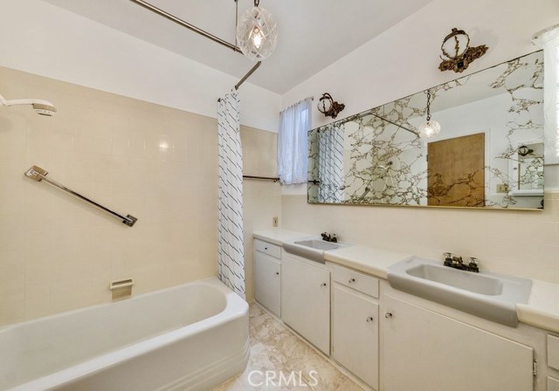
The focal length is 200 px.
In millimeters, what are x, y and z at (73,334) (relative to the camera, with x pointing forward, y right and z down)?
(1456, -1485, 1006)

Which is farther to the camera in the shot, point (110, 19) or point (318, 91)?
point (318, 91)

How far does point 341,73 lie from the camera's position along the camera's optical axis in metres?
2.01

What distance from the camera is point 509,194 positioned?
3.68 ft

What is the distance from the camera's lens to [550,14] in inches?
40.8

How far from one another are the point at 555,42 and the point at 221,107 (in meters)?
2.19

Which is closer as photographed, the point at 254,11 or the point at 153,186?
the point at 254,11

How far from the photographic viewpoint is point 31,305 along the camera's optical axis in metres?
1.38

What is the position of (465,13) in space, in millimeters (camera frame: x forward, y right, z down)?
(1278, 1177, -1155)

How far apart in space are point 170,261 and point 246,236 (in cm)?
82

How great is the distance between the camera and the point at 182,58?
6.48 feet

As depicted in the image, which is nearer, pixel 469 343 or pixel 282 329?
pixel 469 343

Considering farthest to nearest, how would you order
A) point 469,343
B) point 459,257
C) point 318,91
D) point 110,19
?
point 318,91 → point 110,19 → point 459,257 → point 469,343

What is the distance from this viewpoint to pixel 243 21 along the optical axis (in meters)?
1.06

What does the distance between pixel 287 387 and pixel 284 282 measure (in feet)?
2.47

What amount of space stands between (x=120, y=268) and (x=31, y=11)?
1917mm

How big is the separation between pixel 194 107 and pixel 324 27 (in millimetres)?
1379

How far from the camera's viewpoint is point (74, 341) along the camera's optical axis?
1.45 metres

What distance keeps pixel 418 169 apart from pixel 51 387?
2.35 m

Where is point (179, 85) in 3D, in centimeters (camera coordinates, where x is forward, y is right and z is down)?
(197, -98, -108)

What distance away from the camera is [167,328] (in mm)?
1794

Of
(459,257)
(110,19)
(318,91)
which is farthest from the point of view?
(318,91)

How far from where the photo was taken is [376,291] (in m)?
1.25
